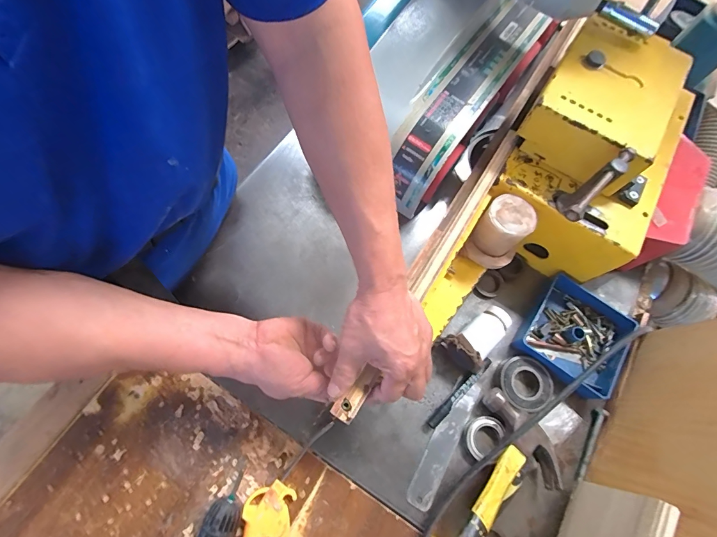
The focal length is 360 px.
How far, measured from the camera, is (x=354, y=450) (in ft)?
1.602

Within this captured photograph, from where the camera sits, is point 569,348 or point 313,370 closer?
point 313,370

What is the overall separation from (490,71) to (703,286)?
1.847 ft

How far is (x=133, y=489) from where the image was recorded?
1.507 feet

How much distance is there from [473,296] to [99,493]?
0.575 metres

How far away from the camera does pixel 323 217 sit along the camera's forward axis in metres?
0.607

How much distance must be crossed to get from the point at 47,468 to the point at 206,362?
0.312 m

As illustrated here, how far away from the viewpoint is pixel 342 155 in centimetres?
30.8

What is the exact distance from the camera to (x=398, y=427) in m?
0.502

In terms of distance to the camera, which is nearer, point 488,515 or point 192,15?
point 192,15

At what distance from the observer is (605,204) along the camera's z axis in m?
0.493

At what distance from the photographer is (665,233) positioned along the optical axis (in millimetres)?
517

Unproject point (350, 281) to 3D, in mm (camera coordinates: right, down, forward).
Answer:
(-13, 20, 572)

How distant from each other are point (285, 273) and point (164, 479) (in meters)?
0.314

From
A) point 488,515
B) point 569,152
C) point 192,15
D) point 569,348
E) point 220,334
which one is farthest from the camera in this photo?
point 569,348

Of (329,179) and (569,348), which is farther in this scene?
(569,348)

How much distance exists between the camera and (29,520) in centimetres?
44.2

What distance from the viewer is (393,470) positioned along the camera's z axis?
483 millimetres

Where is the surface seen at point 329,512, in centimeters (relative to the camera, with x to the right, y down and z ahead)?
(-3.8, 31.2, 46.3)

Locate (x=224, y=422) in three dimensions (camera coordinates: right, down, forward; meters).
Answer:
(-0.182, 0.209, 0.490)

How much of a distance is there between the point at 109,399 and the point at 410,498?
42.7 cm

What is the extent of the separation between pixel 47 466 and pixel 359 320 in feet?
1.506

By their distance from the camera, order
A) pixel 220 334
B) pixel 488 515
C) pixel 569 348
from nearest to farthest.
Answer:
pixel 220 334 < pixel 488 515 < pixel 569 348
